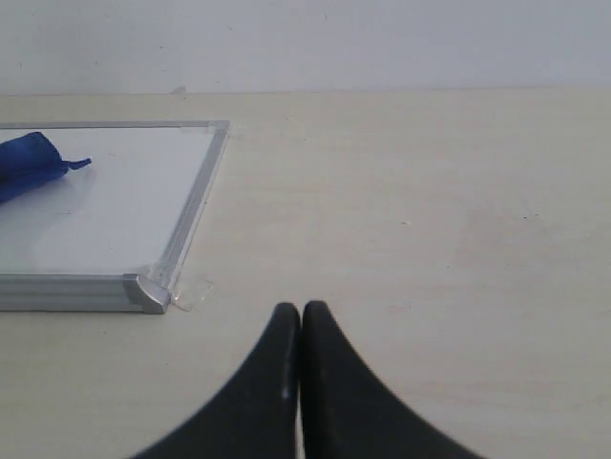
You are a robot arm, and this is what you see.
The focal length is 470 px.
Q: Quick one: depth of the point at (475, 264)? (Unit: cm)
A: About 36.5 cm from the camera.
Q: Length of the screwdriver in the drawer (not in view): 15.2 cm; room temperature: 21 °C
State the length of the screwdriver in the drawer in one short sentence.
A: The screwdriver in the drawer is 15.2 cm long.
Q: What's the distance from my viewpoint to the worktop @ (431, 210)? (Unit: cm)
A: I'd estimate 42.0 cm.
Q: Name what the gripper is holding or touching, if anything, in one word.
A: Nothing
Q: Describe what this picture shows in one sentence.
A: A pale wooden surface seen from above a dark gripper, with a metal-framed white board on the left that has a crumpled blue object on it.
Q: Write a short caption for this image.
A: Dark gripper above a pale wooden tabletop
